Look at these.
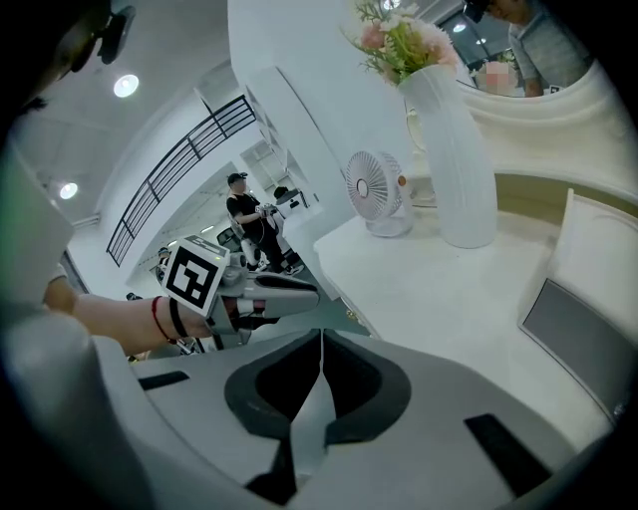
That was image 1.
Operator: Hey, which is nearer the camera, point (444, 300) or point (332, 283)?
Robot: Point (444, 300).
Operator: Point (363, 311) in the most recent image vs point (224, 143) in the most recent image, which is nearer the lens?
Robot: Point (363, 311) in the most recent image.
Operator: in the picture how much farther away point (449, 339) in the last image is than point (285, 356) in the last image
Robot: ~0.045 m.
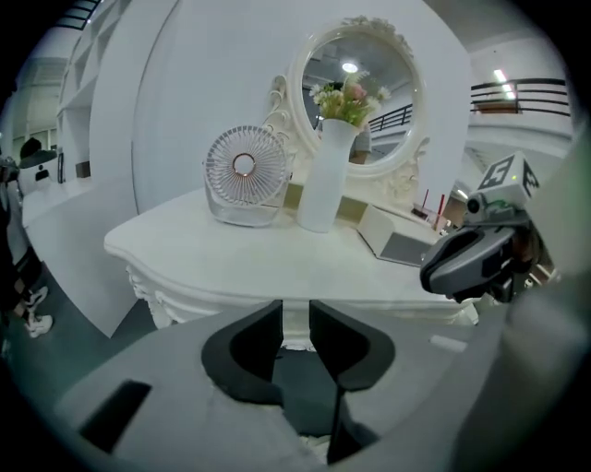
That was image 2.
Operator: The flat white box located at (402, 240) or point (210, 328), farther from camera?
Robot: The flat white box located at (402, 240).
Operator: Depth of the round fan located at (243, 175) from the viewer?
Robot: ~0.220 m.
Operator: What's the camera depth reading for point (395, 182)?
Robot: ~0.467 m.
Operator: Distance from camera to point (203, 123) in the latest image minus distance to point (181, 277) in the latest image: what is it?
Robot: ~0.249 m.
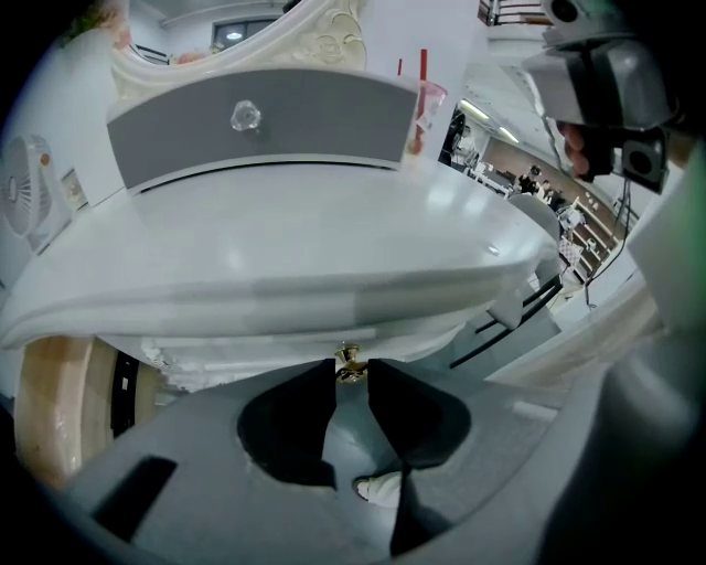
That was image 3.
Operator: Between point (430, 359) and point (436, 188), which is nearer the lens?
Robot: Point (436, 188).
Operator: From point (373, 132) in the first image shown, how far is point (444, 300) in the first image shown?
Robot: ~0.651 m.
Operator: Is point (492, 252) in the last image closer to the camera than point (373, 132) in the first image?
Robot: Yes.
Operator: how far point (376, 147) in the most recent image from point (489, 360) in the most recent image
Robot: ~1.209 m.
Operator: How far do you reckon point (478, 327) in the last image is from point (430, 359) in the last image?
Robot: ~0.461 m.
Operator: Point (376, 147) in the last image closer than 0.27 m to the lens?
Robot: Yes.
